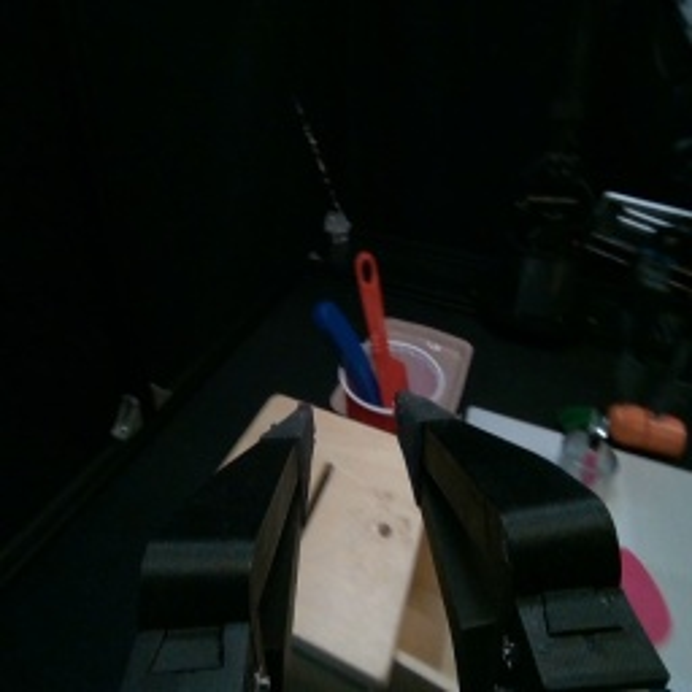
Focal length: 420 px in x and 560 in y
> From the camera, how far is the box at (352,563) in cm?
around 28cm
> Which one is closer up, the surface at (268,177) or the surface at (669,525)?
the surface at (669,525)
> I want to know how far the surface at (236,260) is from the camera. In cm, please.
around 67cm
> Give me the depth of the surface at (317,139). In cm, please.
around 86cm
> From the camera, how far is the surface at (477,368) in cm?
around 64cm
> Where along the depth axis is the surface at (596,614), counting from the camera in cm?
around 7cm
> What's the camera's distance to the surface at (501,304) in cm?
around 76cm
